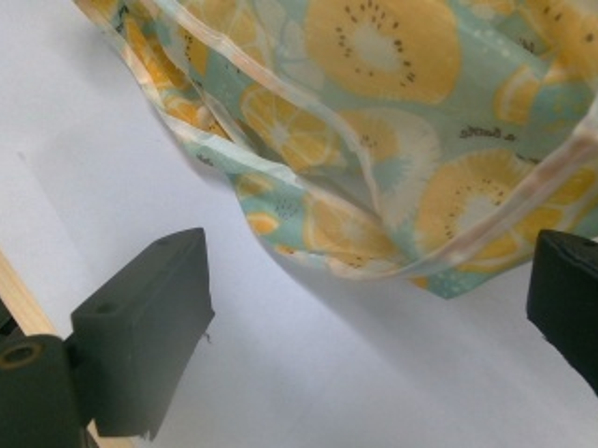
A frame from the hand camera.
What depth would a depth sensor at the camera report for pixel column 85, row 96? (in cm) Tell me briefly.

23.4 centimeters from the camera.

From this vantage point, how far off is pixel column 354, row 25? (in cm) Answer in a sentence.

The depth is 11.6 centimeters.

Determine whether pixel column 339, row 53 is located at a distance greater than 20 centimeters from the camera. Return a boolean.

false

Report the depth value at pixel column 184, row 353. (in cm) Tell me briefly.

Roughly 8.6 centimeters from the viewpoint.

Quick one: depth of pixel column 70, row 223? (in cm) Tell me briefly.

Roughly 21.7 centimeters.

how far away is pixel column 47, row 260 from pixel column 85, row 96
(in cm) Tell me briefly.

Roughly 9.2 centimeters in a straight line.

